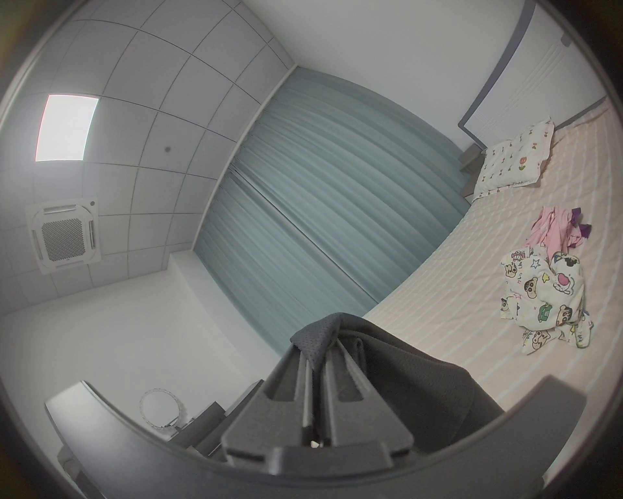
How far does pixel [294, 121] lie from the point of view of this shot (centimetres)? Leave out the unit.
167.9
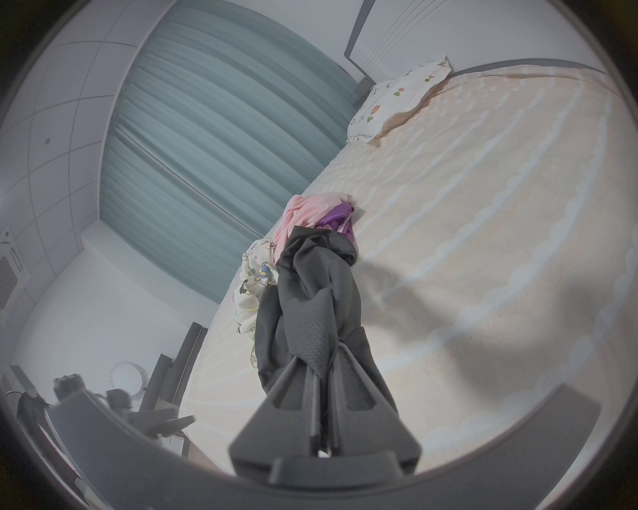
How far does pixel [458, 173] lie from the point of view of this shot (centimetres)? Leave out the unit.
18.9
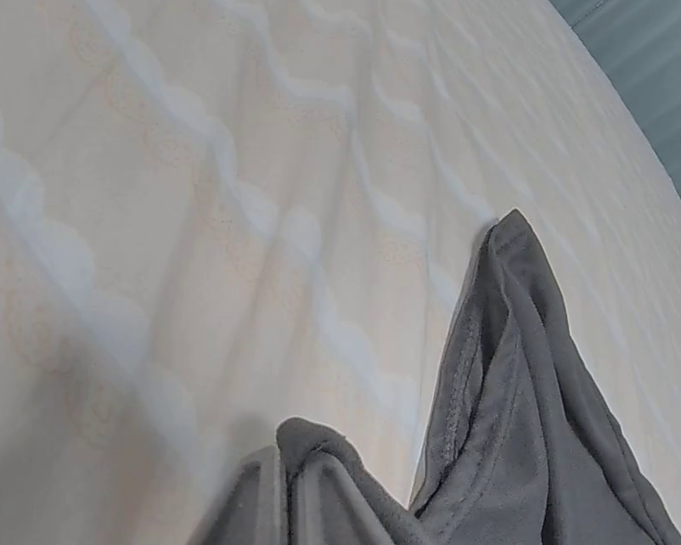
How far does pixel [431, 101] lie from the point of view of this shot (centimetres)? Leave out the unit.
29.6
